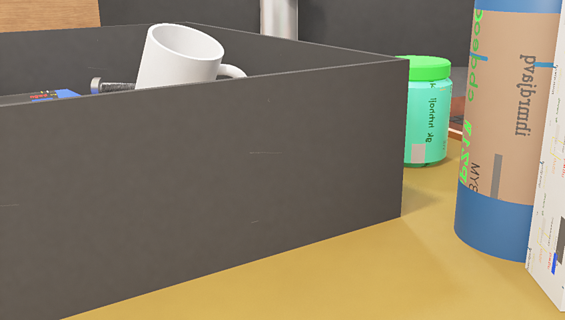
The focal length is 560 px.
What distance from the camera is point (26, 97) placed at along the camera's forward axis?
57.8cm

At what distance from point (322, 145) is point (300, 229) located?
0.06m

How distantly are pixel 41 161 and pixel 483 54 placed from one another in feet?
0.86

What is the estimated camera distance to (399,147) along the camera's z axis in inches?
16.17

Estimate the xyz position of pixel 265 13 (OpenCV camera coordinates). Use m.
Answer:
(-0.029, -0.253, 0.977)

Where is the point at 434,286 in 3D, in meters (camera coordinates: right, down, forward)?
(0.091, 0.075, 0.336)

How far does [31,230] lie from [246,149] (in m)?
0.13

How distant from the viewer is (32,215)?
0.28 metres

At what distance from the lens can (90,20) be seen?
2703 mm

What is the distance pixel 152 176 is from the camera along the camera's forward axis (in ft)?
1.03

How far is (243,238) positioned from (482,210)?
0.515 feet

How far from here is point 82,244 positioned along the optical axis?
303 millimetres

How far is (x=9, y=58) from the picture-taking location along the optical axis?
617 millimetres

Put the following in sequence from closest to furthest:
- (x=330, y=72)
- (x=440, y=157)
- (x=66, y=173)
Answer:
(x=66, y=173)
(x=330, y=72)
(x=440, y=157)

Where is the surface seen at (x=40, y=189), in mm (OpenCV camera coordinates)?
(-121, 15, 284)

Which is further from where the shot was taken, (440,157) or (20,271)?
(440,157)

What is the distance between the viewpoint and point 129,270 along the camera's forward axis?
0.32m

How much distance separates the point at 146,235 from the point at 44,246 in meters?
0.06

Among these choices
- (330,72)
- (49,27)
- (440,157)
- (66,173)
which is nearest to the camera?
(66,173)

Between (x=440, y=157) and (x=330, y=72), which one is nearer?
(x=330, y=72)

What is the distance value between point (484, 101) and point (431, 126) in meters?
0.17

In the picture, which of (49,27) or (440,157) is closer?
(440,157)

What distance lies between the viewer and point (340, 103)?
1.217ft
